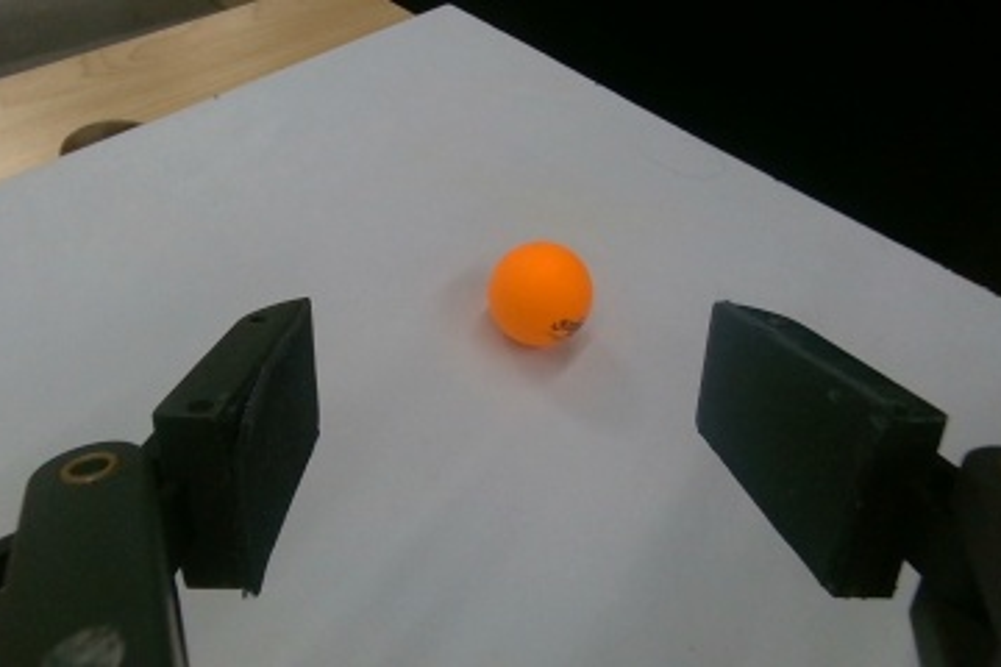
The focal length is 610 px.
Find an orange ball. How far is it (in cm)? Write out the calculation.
Pixel: (540, 284)
Endpoints: (487, 294), (590, 294)
Size in the image = 590 - 487 = 103 px
Actual size ~ 3.8 cm
Distance from the camera = focal length * actual size / size in the image = 610 * 3.8 / 103 = 22.5 cm
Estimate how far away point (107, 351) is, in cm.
20.9
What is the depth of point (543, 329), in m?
0.224
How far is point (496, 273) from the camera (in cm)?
23.2
